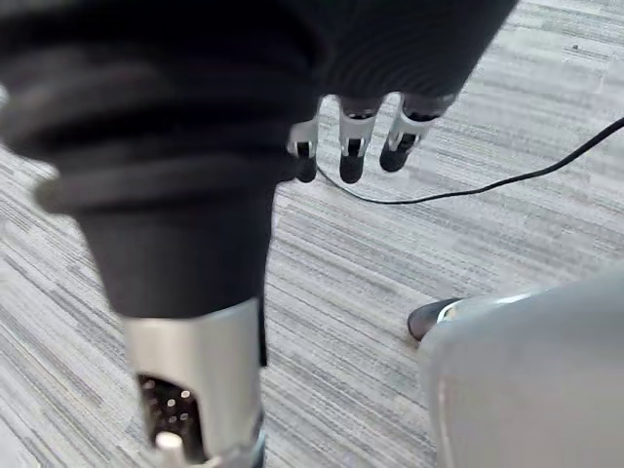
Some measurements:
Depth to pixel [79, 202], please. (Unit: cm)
4.0
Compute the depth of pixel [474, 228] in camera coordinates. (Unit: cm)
58.0
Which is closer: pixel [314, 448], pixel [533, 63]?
pixel [314, 448]
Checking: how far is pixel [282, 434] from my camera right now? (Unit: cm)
55.3
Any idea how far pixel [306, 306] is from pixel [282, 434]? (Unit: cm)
23.9
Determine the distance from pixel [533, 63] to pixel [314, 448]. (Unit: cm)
92.8
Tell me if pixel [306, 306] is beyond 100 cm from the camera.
nope
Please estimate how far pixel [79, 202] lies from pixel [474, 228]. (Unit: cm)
65.2
